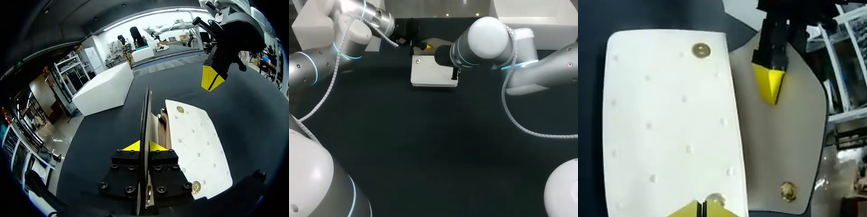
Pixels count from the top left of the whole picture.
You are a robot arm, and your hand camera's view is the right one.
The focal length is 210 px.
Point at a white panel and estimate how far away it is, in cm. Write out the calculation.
Location: (664, 133)
Endpoints: (602, 137), (738, 125)
Size in the image = √((738 - 602)² + (137 - 125)²) = 137 px
Physical size ≈ 13.1 cm
Depth = focal length × physical size / size in the image = 210 × 13.1 / 137 = 20.1 cm
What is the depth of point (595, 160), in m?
0.197
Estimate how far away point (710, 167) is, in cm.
19.0
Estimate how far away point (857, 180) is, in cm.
311.9
